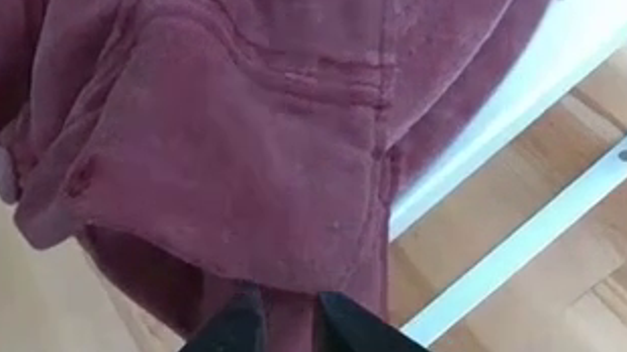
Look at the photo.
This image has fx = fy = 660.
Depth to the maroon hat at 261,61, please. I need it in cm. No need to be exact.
15
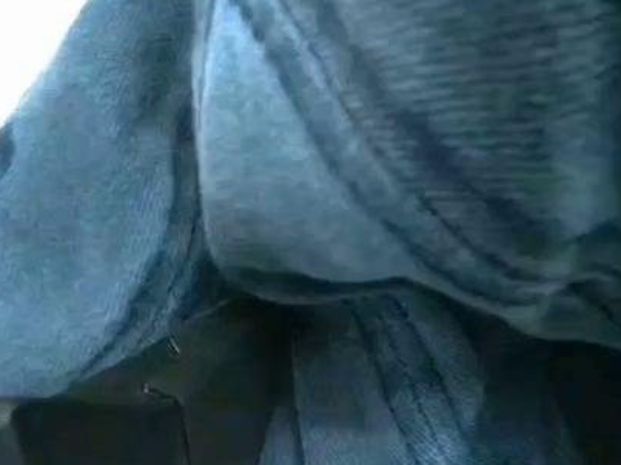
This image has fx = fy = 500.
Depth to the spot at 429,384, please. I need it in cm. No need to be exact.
9
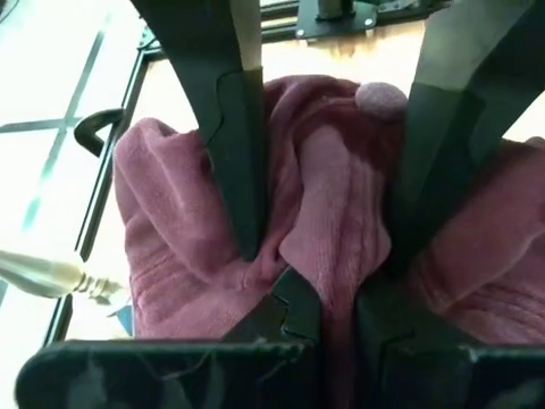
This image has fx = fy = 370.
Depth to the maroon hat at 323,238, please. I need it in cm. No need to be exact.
9
